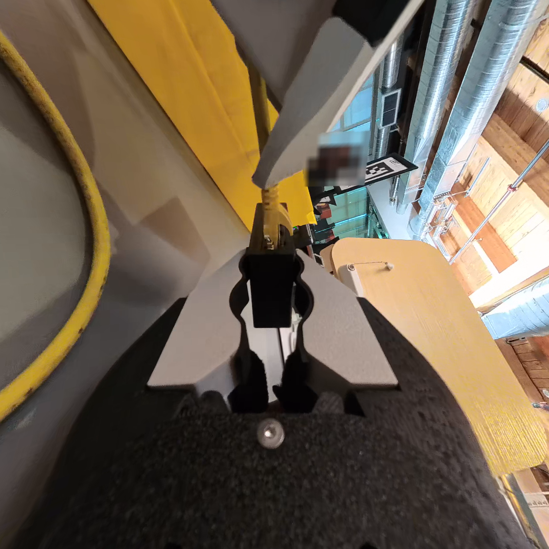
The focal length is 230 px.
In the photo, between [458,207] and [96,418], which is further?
[458,207]

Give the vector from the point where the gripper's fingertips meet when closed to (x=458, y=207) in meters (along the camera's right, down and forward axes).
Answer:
(3.209, -1.152, 3.858)

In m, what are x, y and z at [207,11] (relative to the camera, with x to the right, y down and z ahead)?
(-0.043, -0.168, 0.147)

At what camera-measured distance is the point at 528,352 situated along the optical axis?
3708mm

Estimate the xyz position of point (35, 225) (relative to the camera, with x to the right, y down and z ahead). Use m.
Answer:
(-0.088, -0.018, 0.085)

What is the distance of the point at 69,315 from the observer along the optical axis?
8.8 cm

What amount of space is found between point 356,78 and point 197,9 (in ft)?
0.509

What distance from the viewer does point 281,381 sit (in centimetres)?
30.0

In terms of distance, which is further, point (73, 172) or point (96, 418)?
point (73, 172)

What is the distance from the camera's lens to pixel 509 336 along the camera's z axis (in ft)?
9.098

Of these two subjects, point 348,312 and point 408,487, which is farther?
point 348,312

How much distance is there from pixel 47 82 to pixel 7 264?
9.1cm

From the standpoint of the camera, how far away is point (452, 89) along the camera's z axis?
11.059 feet

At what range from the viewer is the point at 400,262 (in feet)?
1.323

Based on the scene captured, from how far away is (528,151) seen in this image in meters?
2.730

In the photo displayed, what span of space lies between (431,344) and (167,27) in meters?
0.438

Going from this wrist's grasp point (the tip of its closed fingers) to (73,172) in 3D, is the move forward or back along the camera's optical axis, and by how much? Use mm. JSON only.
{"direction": "back", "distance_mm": 47}

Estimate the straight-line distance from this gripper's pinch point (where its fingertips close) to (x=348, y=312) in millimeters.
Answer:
77

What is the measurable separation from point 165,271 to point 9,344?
82 mm

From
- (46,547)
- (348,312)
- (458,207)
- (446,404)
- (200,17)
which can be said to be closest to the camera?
(46,547)

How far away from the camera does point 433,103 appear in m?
3.221

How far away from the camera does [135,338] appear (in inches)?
4.43

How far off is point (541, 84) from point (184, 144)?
415.0 centimetres

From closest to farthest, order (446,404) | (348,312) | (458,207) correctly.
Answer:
(446,404), (348,312), (458,207)

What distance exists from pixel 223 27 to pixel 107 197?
140mm

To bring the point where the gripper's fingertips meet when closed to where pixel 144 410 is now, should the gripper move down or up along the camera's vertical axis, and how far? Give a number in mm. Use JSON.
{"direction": "down", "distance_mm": 49}

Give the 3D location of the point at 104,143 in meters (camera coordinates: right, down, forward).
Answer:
(-0.094, -0.073, 0.128)
